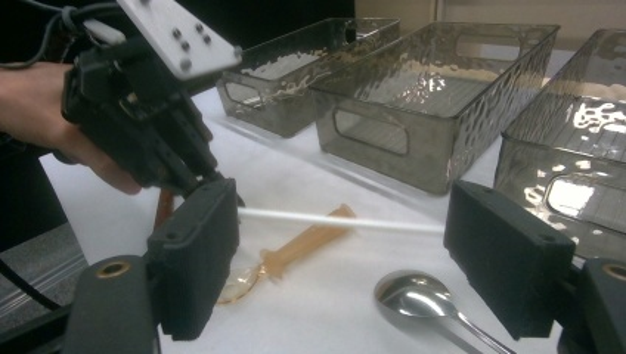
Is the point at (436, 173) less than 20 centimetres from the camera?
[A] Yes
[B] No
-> B
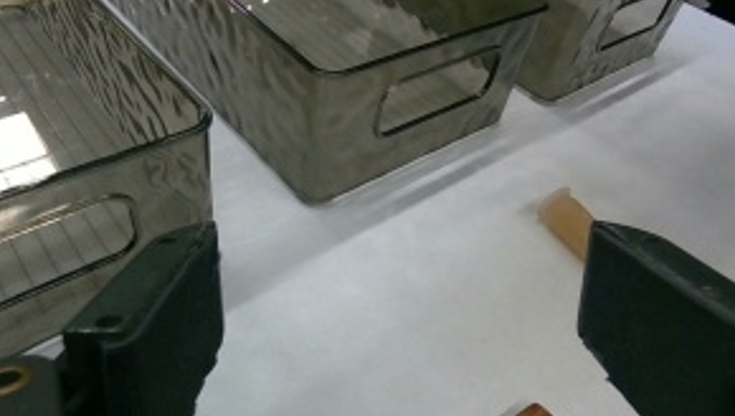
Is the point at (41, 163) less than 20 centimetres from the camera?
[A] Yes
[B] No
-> B
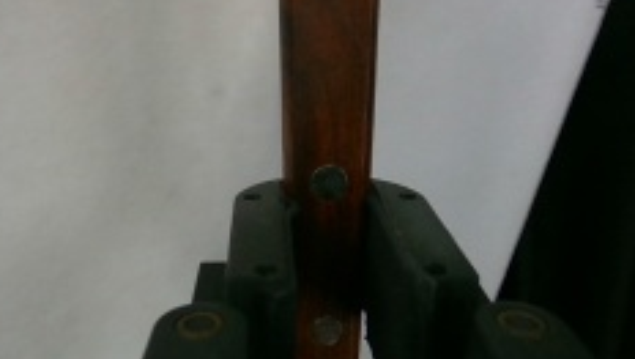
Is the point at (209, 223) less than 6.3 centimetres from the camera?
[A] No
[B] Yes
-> A
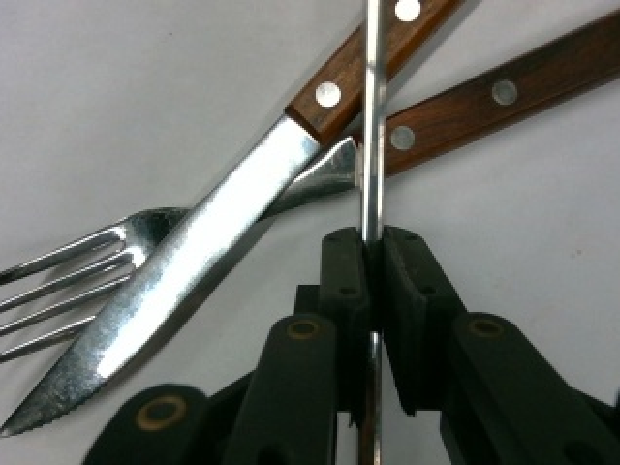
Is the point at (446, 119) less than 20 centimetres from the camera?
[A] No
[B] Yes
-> B
